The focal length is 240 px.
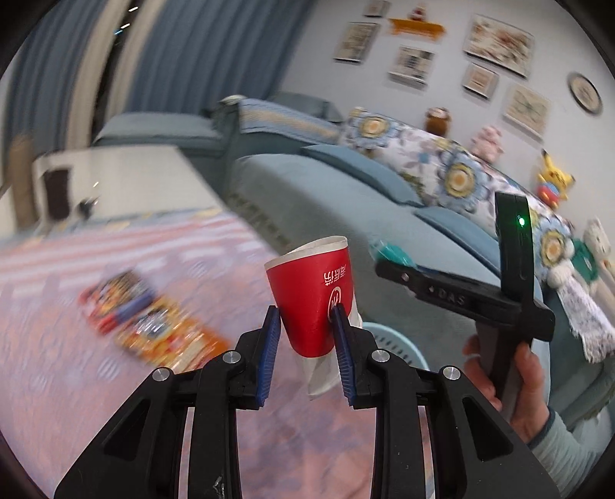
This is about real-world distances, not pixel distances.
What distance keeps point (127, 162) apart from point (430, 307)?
0.979m

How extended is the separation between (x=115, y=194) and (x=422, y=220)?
971 mm

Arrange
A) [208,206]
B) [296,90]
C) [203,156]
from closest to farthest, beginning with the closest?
[208,206] → [203,156] → [296,90]

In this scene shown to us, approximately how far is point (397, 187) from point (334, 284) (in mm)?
955

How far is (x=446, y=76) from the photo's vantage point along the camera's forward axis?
3.245ft

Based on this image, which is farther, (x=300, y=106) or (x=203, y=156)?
(x=300, y=106)

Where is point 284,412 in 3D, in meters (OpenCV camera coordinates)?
(-0.022, 0.151, 0.187)

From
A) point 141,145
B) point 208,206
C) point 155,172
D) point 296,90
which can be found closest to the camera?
point 208,206

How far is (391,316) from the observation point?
0.602 metres

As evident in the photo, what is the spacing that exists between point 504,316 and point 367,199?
754mm

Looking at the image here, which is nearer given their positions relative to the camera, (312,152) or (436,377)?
(436,377)

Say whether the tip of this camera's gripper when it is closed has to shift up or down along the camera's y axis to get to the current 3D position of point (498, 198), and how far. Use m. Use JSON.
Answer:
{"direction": "up", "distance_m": 0.076}

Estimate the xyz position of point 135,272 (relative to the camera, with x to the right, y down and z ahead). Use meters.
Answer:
(-0.231, 0.025, 0.256)

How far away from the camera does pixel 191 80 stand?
144.5 centimetres

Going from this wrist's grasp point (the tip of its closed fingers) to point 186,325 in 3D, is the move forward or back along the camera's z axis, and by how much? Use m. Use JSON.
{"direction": "forward", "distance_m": 0.097}

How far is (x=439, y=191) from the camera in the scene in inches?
38.48

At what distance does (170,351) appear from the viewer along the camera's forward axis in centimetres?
19.5

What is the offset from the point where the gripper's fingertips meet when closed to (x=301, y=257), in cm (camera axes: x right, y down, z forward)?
(-0.2, -3.3, -2.3)

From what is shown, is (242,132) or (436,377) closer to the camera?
(436,377)

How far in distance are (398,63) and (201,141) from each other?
1401 mm

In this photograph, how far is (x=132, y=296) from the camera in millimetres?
211

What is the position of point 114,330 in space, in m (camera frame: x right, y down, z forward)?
(-0.207, 0.083, 0.181)

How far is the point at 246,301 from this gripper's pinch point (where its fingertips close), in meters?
0.182

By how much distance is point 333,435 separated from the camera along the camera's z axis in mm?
178

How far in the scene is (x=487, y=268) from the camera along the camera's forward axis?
0.665 m

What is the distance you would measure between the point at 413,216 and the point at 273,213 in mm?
532

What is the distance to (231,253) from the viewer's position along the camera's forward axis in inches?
14.29
